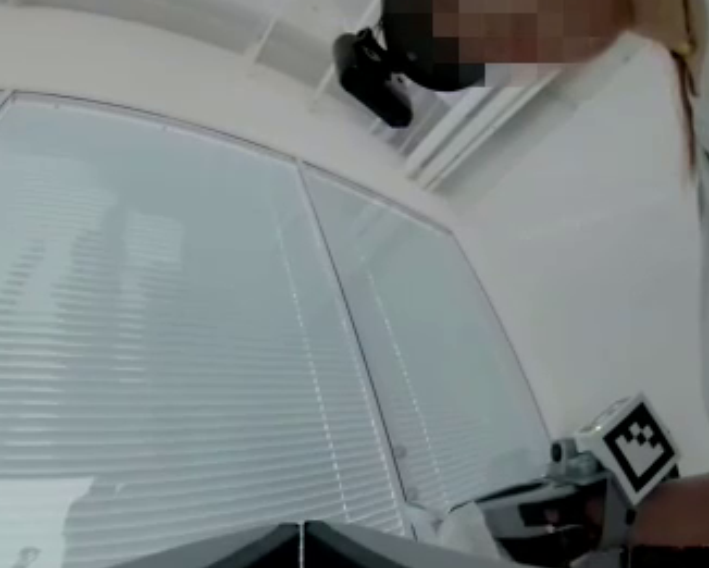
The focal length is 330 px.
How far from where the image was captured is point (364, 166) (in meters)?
1.825

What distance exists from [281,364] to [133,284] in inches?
14.88

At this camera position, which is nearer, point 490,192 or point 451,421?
point 451,421

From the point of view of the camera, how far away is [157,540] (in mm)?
348

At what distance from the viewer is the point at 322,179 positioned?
4.753ft

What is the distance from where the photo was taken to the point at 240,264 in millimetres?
846

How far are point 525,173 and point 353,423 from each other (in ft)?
6.445

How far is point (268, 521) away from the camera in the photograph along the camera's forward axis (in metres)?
0.477

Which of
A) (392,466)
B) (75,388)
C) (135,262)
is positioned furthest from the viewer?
(392,466)

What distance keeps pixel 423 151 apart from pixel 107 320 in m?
2.027

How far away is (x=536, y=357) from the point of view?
1645 mm

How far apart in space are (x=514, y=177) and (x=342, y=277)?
1.595 metres

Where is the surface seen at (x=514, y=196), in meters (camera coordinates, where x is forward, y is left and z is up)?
(2.042, -0.988, 0.566)

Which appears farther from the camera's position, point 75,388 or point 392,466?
point 392,466

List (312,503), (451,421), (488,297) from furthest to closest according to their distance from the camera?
(488,297)
(451,421)
(312,503)

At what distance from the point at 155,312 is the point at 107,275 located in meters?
0.136

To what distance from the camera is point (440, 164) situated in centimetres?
215.3

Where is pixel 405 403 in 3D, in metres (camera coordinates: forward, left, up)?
(0.903, -0.155, -0.338)

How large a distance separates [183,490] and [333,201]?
1.185 metres

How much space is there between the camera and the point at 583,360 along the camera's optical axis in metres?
1.480

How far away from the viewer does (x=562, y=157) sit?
1.871m

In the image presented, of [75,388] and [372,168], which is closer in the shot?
[75,388]

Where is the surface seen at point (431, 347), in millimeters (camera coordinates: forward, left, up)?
(1165, -280, -218)
